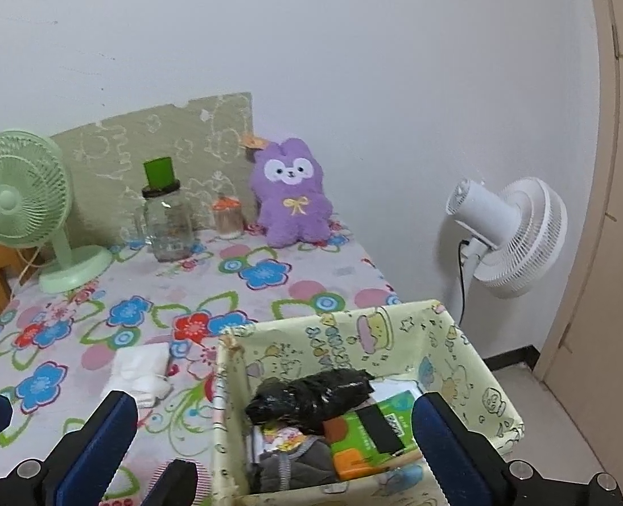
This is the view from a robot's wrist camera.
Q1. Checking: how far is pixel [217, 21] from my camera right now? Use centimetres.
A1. 56.6

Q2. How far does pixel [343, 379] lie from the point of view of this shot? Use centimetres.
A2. 26.5

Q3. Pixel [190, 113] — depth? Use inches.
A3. 25.1

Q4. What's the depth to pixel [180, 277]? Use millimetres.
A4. 552

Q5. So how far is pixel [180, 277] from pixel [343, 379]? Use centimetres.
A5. 38.1

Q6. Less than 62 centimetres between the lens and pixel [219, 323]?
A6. yes

